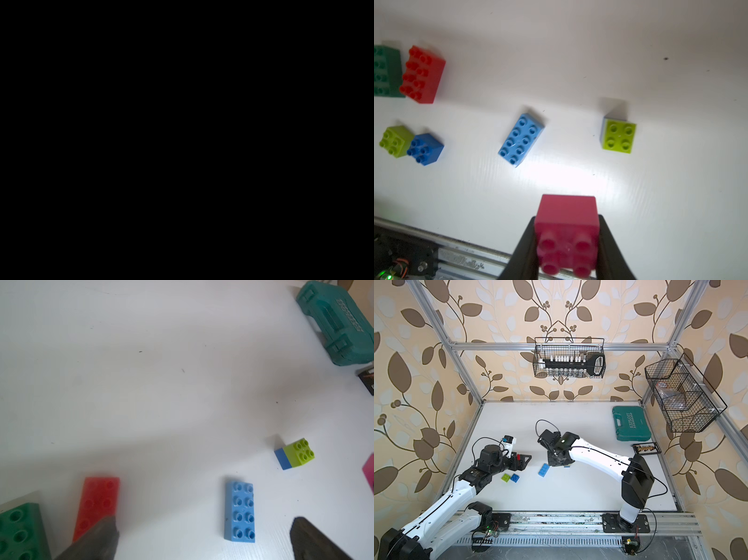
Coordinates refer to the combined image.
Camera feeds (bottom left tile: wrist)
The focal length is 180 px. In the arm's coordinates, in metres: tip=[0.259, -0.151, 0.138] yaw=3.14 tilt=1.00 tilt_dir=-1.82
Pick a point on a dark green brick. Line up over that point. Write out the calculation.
Dark green brick: pixel (12, 543)
Spot straight below the gripper: (164, 524)
Error right in the picture: about -0.123 m
Error up in the picture: about -0.011 m
Picture right, in the arm's axes = (cos(yaw), sin(yaw)) = (cos(3.14), sin(3.14)) = (-1.000, 0.002)
Picture up, in the arm's axes = (-sin(yaw), cos(yaw)) = (-0.002, -1.000)
Move = error right * picture right + error up * picture up = -0.123 * (-1.000, 0.002) + (-0.011) * (-0.002, -1.000) = (0.123, 0.011) m
Goal = tip + move = (0.259, -0.151) + (0.123, 0.011) = (0.382, -0.140) m
Length of the move = sqrt(0.123^2 + 0.011^2) = 0.123 m
Lined up before moving (within 0.02 m)? 0.123 >= 0.02, so no
